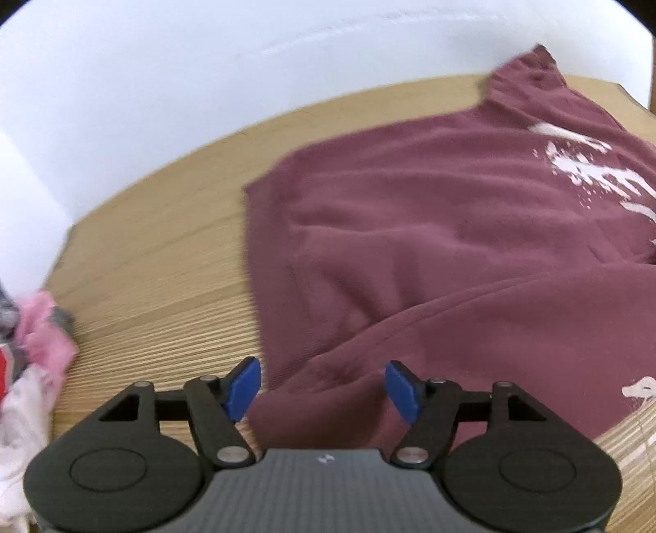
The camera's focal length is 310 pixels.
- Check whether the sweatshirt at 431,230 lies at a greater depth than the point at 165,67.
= no
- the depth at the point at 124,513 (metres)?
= 0.036
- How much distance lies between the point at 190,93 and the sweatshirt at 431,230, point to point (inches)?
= 22.1
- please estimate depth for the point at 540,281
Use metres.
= 0.203
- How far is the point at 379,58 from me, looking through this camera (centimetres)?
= 49.1
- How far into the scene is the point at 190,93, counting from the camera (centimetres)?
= 49.6
